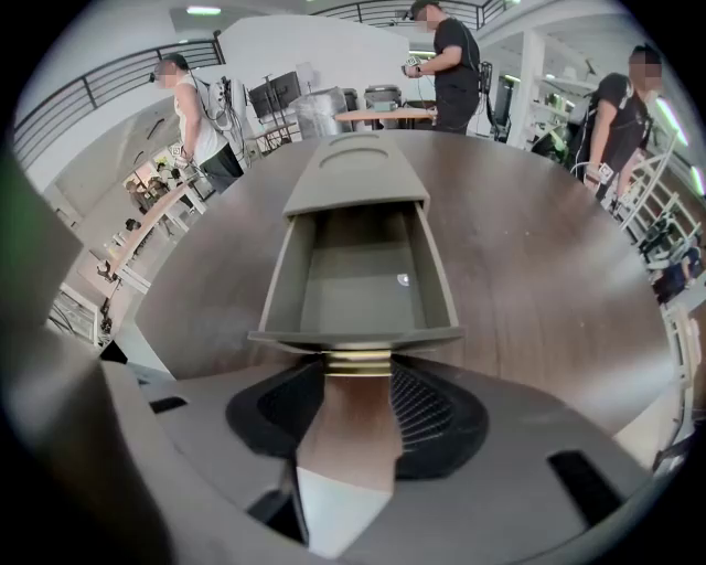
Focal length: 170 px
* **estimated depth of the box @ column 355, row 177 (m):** 0.138
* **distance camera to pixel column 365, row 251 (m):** 0.138
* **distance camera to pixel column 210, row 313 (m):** 0.164
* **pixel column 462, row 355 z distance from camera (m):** 0.109
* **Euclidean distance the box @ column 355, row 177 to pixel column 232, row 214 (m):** 0.299
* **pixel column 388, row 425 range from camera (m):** 0.095
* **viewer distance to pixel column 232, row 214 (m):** 0.288
